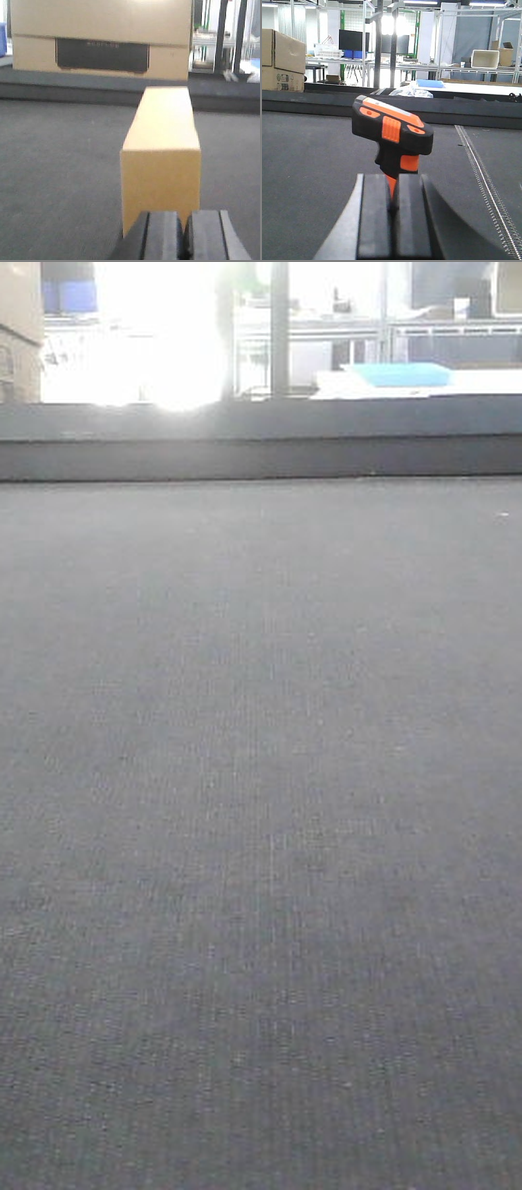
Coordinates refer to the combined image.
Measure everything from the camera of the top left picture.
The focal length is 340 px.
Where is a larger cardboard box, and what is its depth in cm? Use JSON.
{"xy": [102, 39], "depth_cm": 91.1}
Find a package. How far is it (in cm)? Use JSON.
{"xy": [160, 158], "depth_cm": 22.8}
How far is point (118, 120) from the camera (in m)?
0.80
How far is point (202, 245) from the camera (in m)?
0.10
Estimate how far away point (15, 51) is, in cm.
94.3
